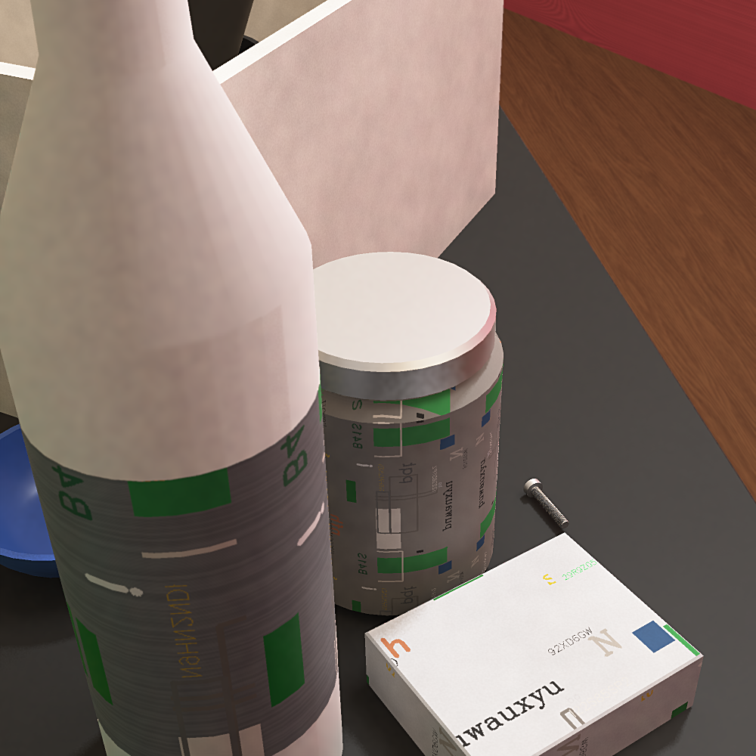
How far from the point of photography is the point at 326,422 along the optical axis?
37.0cm

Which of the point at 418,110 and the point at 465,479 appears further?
the point at 418,110

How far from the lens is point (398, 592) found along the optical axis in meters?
0.408

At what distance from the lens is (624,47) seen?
339.6 centimetres

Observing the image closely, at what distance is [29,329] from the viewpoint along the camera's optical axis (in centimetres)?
24.3

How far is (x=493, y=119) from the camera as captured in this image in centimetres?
66.1

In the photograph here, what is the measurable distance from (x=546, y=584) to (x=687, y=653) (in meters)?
0.053

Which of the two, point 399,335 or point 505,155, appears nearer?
point 399,335

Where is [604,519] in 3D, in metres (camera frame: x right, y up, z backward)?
(0.092, -0.058, -0.462)

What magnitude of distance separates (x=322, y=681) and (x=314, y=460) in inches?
3.16

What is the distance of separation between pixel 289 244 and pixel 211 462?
0.053 metres

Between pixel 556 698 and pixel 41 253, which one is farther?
pixel 556 698

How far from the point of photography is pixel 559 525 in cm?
45.5

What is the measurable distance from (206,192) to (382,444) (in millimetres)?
148

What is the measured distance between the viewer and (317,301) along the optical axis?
38.5cm

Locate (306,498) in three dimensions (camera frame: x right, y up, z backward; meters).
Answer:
(-0.018, -0.031, -0.290)

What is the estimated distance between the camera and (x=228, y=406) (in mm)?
254
